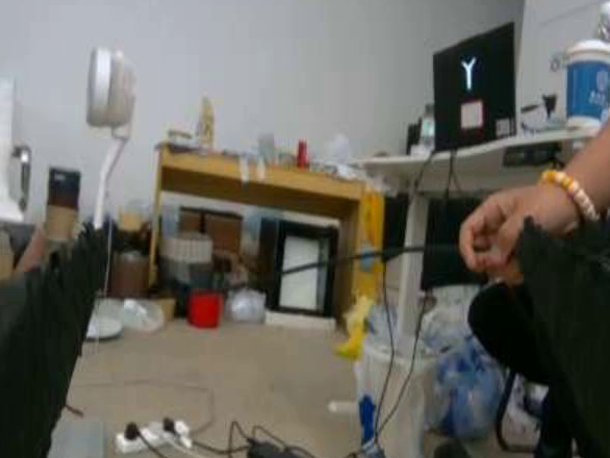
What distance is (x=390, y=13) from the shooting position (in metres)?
4.781

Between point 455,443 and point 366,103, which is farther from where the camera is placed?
point 366,103

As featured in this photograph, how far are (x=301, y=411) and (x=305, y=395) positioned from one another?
7.29 inches

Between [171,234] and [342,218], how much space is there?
4.025 ft

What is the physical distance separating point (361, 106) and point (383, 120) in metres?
0.241

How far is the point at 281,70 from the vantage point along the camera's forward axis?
444.2 cm

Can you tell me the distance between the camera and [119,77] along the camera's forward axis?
2.289m

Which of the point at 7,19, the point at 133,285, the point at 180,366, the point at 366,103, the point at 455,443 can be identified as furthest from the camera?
the point at 366,103

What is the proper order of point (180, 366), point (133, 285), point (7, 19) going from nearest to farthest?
point (180, 366)
point (133, 285)
point (7, 19)

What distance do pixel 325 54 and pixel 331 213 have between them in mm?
1371

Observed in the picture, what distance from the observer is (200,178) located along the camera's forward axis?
338.8 cm

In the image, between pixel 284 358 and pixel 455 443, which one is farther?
pixel 284 358

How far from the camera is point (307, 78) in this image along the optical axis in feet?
14.859

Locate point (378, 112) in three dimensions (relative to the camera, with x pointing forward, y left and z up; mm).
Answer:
(4776, -676, 811)

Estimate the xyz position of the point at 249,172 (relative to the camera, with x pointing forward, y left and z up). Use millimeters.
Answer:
(3281, 362, 278)

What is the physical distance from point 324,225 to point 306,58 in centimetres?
132.5

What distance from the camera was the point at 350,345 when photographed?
2793 millimetres

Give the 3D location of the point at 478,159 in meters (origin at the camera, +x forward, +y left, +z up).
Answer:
(1.441, -0.480, 0.145)

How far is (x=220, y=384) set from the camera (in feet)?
6.591

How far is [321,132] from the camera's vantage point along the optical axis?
4.585 m

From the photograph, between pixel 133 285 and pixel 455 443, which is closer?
pixel 455 443

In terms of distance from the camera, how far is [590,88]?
1.014 m

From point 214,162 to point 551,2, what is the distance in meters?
2.503
